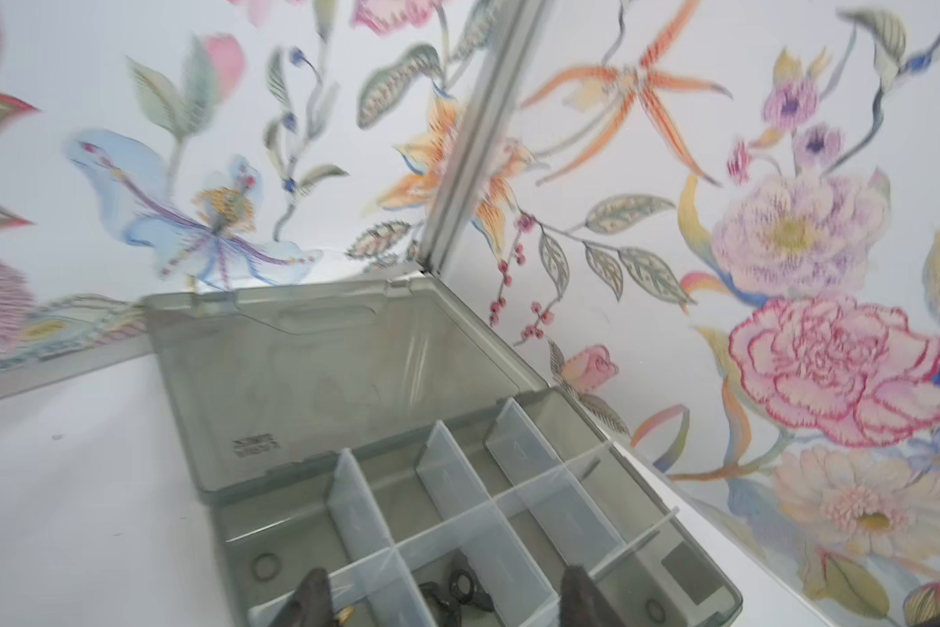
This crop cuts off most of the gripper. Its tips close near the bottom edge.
approach-axis distance from fingertips to the containers at (444, 466) (inches) = 7.1
